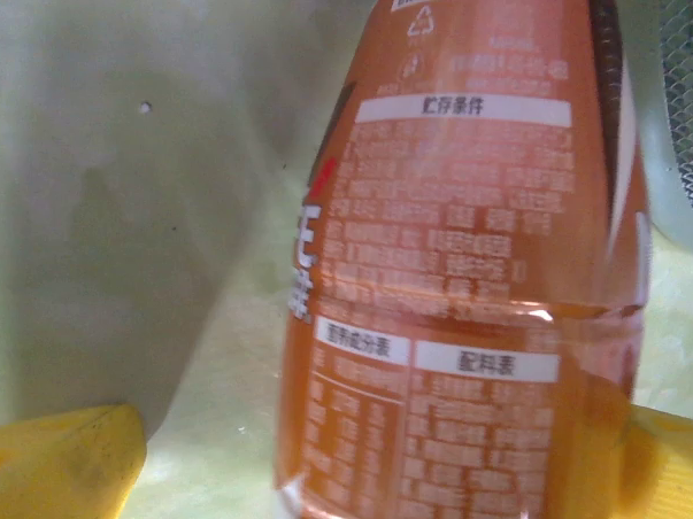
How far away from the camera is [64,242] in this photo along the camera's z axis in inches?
3.05

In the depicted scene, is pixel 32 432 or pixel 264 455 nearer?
pixel 32 432

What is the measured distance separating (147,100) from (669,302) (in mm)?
185

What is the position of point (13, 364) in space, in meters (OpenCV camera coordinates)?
(-0.058, 0.018, 0.079)

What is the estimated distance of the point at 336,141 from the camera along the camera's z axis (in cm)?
6.4

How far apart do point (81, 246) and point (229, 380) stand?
0.040 metres

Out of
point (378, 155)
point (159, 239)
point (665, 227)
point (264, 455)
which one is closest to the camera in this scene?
point (378, 155)

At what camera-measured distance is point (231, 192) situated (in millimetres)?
87

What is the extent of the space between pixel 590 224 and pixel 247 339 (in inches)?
2.75

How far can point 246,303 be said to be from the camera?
0.310ft

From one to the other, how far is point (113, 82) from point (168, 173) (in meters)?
0.017

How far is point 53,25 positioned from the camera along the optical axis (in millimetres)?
69

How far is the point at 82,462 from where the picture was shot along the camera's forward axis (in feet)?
0.249

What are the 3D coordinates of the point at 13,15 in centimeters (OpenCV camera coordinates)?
(-4.9, -3.6, 6.7)

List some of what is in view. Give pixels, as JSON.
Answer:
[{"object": "orange-labelled bottle", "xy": [470, 301]}]

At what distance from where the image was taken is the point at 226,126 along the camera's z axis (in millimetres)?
84

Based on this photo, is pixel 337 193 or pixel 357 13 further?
pixel 357 13

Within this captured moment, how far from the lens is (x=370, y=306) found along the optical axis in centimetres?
5.5
